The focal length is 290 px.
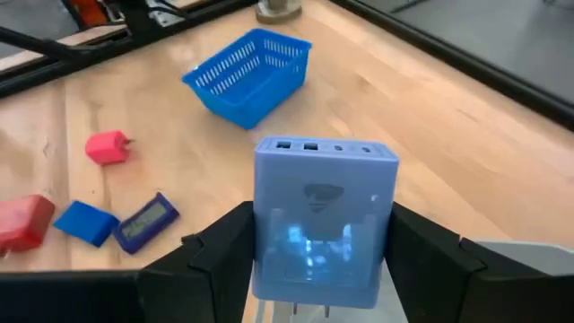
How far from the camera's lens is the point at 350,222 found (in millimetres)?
90

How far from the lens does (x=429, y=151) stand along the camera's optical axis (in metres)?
0.327

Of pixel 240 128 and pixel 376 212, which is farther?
pixel 240 128

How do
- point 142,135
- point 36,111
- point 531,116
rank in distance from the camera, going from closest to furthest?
point 531,116 → point 142,135 → point 36,111

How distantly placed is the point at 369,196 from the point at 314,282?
34mm

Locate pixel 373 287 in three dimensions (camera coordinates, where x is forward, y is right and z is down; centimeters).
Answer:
(9.4, 2.8, 4.0)

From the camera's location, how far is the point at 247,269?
0.090 meters

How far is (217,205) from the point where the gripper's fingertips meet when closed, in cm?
23.0

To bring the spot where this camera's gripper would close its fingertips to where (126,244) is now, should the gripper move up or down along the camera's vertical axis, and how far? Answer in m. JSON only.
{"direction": "down", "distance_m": 0.063}

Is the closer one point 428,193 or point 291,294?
point 291,294

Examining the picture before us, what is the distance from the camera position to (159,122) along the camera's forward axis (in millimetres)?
423

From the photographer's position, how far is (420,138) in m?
0.340

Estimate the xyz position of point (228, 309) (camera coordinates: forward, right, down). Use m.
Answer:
(0.072, -0.015, 0.036)

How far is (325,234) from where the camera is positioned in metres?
0.091

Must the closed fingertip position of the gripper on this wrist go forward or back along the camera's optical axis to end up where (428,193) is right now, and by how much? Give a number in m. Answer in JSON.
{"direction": "forward", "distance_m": 0.185}

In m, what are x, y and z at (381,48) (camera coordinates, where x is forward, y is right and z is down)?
(0.465, 0.150, -0.185)

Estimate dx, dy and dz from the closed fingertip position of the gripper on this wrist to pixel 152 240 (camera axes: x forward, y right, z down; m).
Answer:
(0.193, -0.152, 0.062)

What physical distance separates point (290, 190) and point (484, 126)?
1.125 feet

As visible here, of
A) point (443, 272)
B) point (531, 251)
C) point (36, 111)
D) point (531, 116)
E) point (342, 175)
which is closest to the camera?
point (443, 272)

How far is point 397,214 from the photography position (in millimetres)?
88

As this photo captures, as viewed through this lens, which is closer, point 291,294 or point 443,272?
point 443,272

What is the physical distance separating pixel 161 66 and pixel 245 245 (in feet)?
1.724

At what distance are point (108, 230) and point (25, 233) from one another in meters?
0.082

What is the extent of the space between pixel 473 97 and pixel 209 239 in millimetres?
405

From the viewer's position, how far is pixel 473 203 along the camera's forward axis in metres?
0.281

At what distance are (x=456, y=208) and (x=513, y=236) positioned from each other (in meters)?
0.049

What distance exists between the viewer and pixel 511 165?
30.1 centimetres
